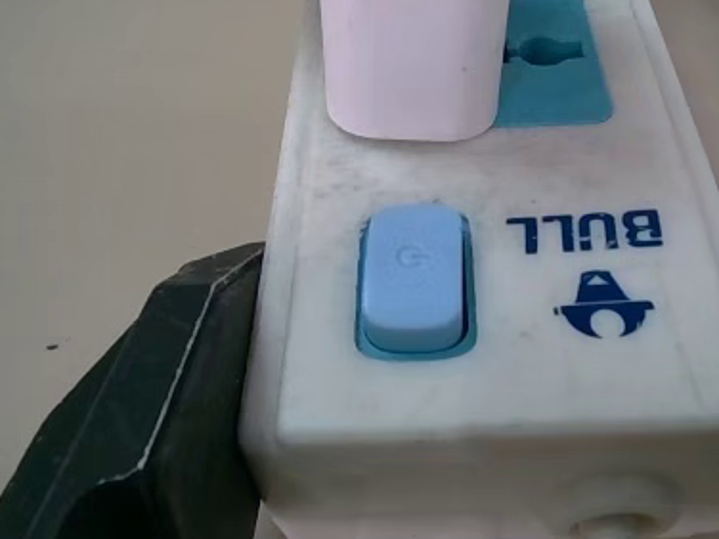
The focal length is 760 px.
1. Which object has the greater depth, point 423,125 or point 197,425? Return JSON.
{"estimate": "point 423,125"}
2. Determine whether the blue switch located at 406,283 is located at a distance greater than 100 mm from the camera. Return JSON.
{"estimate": false}
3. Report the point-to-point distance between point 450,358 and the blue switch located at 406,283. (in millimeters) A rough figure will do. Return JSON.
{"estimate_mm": 9}
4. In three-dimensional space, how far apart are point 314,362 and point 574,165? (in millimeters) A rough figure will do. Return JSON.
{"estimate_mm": 41}
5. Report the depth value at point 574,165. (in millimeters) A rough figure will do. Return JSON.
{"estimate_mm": 93}
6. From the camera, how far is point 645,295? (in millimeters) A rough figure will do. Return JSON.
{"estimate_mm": 80}
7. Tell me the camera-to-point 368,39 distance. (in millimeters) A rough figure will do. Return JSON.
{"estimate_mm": 88}
